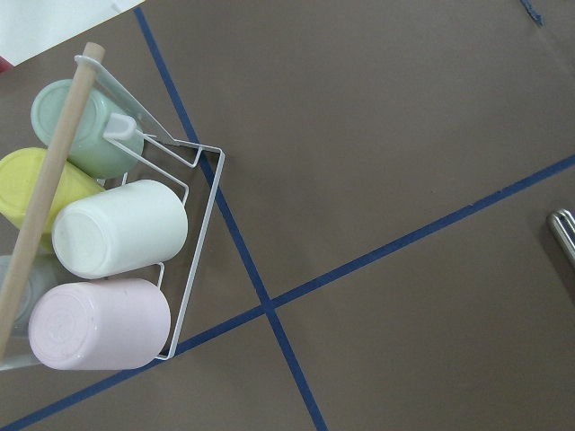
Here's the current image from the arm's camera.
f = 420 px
pixel [169, 339] distance from lens: 43.1 cm
depth reading for pixel [32, 291]: 30.1 cm
more distant: pixel [340, 356] or pixel [276, 49]: pixel [276, 49]
pixel [276, 49] to pixel [340, 356] dist: 34.5 cm
pixel [247, 268] range from camera: 44.0 cm
pixel [26, 153] depth estimate: 31.3 cm
camera-to-pixel [405, 238] distance: 43.0 cm
Euclidean distance pixel [26, 153] to pixel [247, 268]: 22.4 cm
